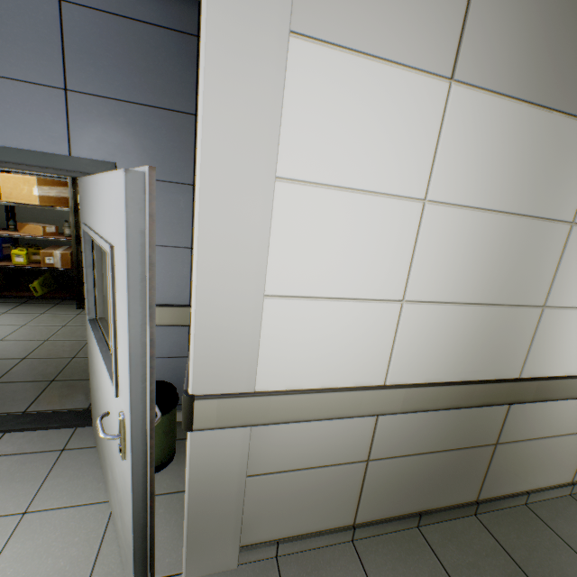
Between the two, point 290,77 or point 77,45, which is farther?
point 77,45

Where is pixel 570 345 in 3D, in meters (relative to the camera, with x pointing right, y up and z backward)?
(1.87, -0.38, -1.92)

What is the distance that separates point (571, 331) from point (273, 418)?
201 centimetres

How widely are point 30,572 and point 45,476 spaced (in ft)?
2.13

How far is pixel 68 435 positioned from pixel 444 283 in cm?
306

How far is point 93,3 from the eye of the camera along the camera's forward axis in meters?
1.81

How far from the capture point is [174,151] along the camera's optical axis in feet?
7.01

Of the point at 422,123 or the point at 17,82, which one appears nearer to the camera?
the point at 422,123

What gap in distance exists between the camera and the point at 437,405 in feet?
5.50

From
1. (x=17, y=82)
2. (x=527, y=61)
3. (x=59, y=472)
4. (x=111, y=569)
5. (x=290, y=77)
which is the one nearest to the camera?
(x=290, y=77)

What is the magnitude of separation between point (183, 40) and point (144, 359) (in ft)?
7.10

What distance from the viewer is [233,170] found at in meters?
1.09

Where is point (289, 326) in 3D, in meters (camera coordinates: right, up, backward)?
(0.01, -0.18, -1.36)

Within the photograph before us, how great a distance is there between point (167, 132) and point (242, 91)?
4.43ft

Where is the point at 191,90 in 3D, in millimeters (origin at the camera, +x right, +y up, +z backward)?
(-694, 1416, -2064)

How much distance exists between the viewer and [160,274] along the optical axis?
234cm

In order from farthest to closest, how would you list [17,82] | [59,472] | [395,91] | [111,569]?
[59,472] → [17,82] → [111,569] → [395,91]

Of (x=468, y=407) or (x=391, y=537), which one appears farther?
(x=391, y=537)

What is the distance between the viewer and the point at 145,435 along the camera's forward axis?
3.87 ft

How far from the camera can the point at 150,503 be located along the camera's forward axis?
1241 millimetres

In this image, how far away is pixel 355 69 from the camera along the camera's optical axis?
114 centimetres

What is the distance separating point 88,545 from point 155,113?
2765 mm

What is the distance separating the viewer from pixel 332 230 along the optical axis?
1.29 meters
